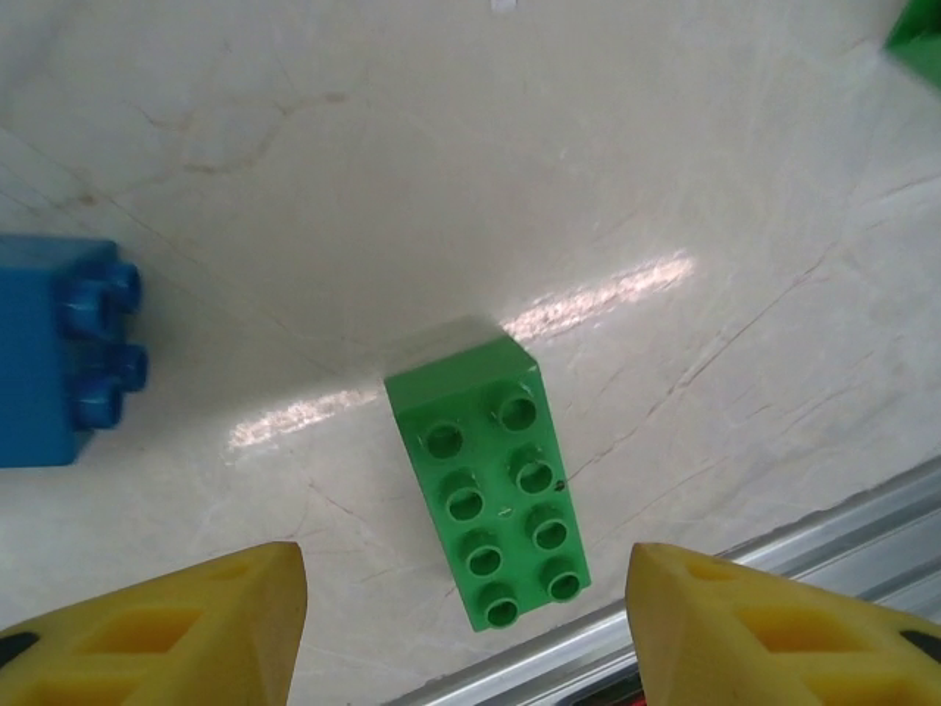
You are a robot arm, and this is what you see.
If x runs from the photo's left edge rightward, is the blue brick at (59, 353)'s x minus the green eight-stud brick at (490, 493)'s x negative?
Answer: yes
Scanning the image left to right, which of the green eight-stud brick at (490, 493) or the blue brick at (59, 353) would the arm reach last?
Answer: the green eight-stud brick
Cutting away the image from the bottom up, is the blue brick at (59, 353) gone before the green eight-stud brick at (490, 493)?
Answer: no
Someone ordered these by distance from the lens, farthest first: the blue brick at (59, 353), then the green eight-stud brick at (490, 493). Is that correct or wrong?
Answer: wrong
